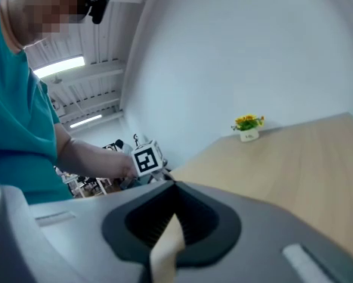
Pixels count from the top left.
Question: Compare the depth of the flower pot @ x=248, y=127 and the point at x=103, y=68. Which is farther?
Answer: the point at x=103, y=68

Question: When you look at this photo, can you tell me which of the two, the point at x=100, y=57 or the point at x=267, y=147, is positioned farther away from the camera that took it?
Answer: the point at x=100, y=57

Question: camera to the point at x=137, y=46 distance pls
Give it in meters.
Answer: 1.56 metres

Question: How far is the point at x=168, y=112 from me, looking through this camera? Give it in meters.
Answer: 1.71 metres

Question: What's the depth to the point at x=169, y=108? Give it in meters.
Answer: 1.64 metres

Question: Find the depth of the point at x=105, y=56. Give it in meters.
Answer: 1.83 metres

